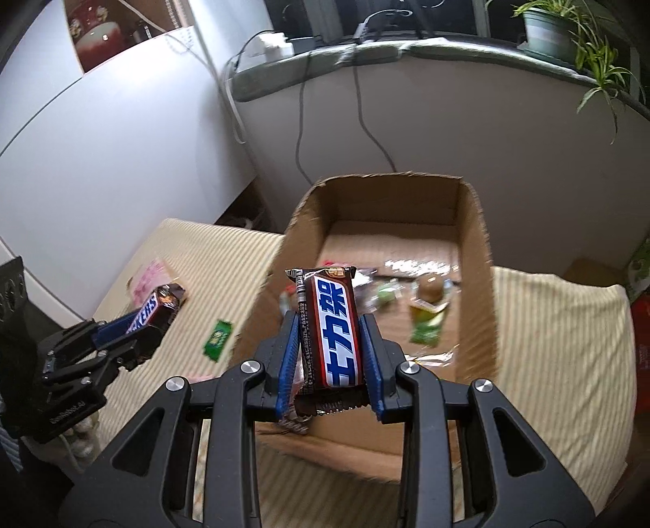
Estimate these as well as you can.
Query: How much is the distance from the point at <230, 213> to the point at <427, 238>, in cm? Roughly is fine. Write numbers in words.
Result: seventy-three centimetres
Query: Please report the distance between the lens and the point at <230, 213>. Report lengths in cm. Roughly is fine. Write numbers in words.
Result: eighty-two centimetres
Query: depth from camera for the point at <198, 173>
Report lengths in cm. Roughly is fine. Write numbers in words.
Result: fifty-five centimetres
Query: In this picture, how far from the camera is the point at <269, 349>, in cm? Roughly is fine. Write numbers in words.
Result: nine centimetres
Query: What's the distance to the point at <427, 238> from the camera position, in cm? Roughly is fine. Write numbers in words.
Result: twenty-six centimetres
Query: Need the farther of the point at <113, 306> and the point at <463, 405> from the camera.
Result: the point at <113, 306>
Query: Judging from the image, how far is the point at <198, 173> from the point at <295, 347>, in cm? Roughly is fine. Write numbers in words.
Result: sixty centimetres
Query: So is the point at <295, 347> further from the camera than 20 centimetres, would you say? Write 1 for yes and 0 for no.
Result: 0
